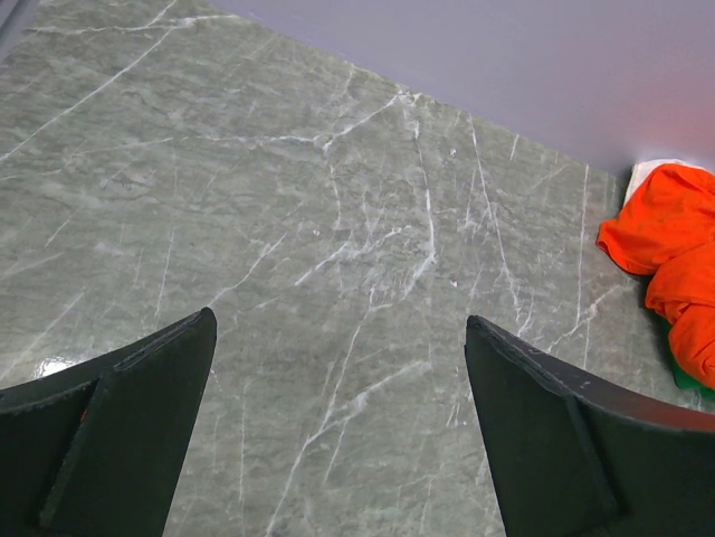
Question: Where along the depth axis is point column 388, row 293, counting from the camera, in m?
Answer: 0.481 m

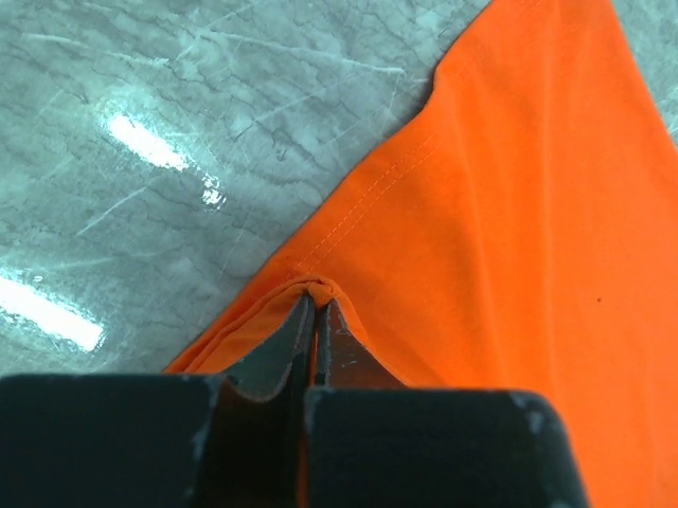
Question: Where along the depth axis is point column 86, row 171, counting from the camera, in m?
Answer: 0.156 m

